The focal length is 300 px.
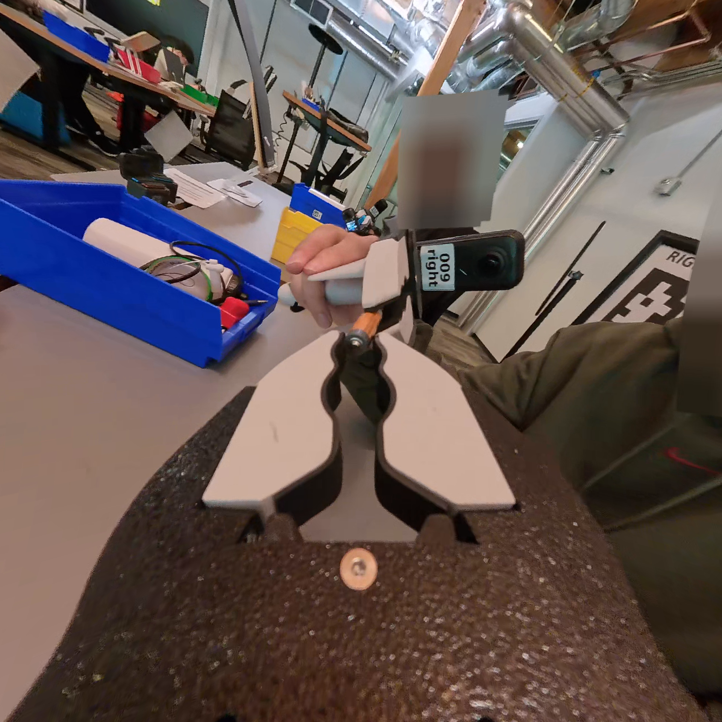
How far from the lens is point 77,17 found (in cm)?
240.8

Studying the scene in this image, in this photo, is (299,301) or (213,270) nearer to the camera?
(299,301)

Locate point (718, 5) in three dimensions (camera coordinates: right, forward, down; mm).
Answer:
(2598, 2204, -2590)

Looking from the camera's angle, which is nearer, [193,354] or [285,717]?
[285,717]

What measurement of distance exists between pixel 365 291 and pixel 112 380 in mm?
334

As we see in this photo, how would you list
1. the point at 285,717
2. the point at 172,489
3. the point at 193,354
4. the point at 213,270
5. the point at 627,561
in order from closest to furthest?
the point at 285,717 → the point at 172,489 → the point at 627,561 → the point at 193,354 → the point at 213,270

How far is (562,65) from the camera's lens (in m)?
2.624

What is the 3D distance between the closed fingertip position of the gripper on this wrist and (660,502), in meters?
0.353

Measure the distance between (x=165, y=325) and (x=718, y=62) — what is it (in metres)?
4.236

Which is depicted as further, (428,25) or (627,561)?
(428,25)

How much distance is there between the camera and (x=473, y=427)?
80mm

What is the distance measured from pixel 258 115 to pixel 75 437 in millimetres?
1066

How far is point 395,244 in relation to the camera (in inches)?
6.71

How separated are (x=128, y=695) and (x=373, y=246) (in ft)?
0.565

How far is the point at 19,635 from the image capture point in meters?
0.176

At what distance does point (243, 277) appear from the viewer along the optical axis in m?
0.536

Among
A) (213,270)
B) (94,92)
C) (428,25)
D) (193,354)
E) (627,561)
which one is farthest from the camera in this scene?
(94,92)

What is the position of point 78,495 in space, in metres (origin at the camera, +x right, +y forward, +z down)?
(-0.223, 0.239, 0.106)

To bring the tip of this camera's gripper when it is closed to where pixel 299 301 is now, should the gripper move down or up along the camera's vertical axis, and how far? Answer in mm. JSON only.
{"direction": "up", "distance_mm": 37}

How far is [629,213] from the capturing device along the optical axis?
277.2 cm

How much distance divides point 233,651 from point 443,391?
0.239ft

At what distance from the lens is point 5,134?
2.251 metres

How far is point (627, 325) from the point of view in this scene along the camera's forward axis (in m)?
0.390

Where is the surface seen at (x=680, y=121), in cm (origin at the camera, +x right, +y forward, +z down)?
(277.4, 263.1, -207.9)

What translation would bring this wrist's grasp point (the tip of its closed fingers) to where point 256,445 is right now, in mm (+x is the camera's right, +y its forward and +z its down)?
(-25, -68, 31)

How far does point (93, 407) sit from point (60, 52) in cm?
331.2

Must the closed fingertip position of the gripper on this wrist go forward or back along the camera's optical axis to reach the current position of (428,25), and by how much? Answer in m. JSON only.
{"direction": "forward", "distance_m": 3.577}
